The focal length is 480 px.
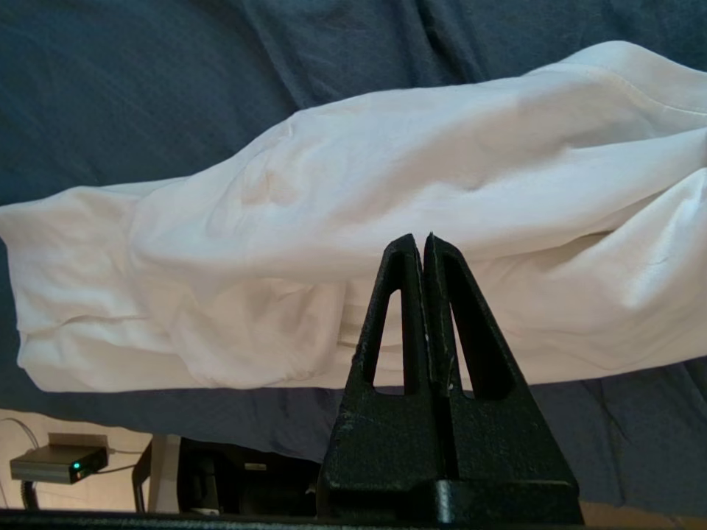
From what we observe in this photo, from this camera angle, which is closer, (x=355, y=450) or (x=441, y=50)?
(x=355, y=450)

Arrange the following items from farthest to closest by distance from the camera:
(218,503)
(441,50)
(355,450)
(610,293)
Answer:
(218,503) → (441,50) → (610,293) → (355,450)

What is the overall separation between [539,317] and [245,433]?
26.0cm

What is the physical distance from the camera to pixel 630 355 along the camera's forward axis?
242mm

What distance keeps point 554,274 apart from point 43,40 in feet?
1.544

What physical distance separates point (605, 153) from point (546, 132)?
0.030 meters

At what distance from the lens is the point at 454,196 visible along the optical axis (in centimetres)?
23.9

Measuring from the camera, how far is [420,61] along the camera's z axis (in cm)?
29.5

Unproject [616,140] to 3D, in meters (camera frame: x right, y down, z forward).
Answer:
(0.136, -0.064, 0.235)

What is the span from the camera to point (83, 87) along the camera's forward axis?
0.414 m

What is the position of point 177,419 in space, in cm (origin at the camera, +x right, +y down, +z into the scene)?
(-15.0, 13.1, 40.5)

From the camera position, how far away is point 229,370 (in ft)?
1.086

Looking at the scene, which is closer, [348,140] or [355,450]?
[355,450]

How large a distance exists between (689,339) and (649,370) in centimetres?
3.8

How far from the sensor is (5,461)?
1.339 metres

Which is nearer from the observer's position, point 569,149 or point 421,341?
point 421,341

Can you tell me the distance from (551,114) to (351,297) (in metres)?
0.155

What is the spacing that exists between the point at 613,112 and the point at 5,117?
19.92 inches

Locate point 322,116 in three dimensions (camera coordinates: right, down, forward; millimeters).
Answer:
(-19, -91, 289)

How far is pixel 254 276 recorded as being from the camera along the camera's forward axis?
28.5 cm

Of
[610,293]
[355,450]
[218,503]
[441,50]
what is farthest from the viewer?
[218,503]

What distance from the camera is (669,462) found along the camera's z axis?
0.269 m

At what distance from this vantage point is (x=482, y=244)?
227 mm
